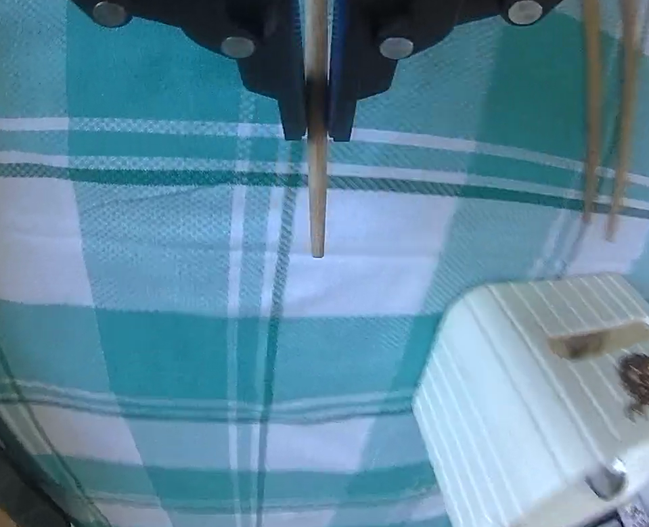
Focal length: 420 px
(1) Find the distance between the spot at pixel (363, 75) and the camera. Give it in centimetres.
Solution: 7.9
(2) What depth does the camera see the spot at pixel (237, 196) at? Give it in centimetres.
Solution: 17.5
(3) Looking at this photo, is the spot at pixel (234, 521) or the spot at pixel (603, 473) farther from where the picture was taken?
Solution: spot at pixel (234, 521)
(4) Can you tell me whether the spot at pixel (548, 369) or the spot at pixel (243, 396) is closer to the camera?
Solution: spot at pixel (548, 369)
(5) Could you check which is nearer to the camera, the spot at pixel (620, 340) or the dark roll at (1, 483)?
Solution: spot at pixel (620, 340)
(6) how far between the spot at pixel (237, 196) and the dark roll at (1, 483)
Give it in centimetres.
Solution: 30.2
